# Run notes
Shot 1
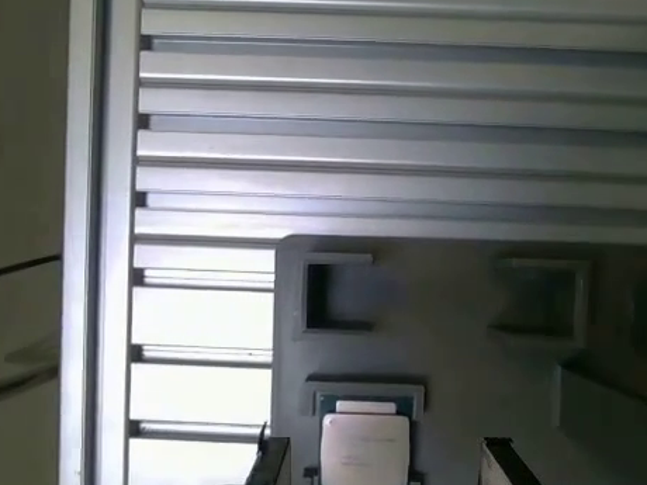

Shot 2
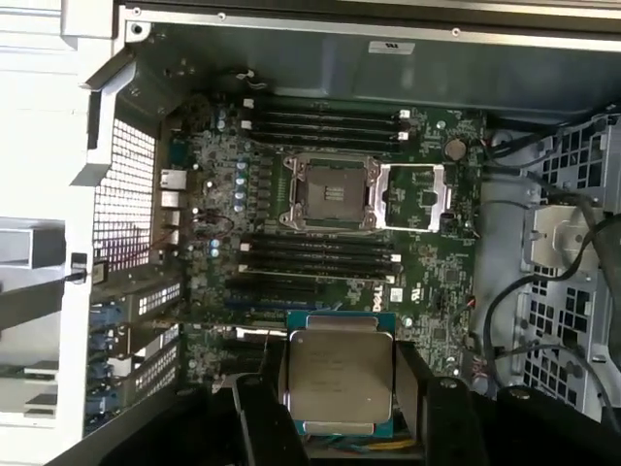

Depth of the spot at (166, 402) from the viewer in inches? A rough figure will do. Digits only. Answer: 4
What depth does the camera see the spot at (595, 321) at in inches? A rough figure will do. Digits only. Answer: 12
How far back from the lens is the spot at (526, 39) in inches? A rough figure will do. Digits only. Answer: 9
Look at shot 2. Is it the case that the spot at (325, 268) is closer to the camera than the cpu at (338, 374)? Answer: nope
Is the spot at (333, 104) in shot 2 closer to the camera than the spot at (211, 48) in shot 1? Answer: nope
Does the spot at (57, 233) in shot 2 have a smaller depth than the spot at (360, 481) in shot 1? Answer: nope
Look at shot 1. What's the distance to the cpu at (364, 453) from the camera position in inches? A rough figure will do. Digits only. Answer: 10
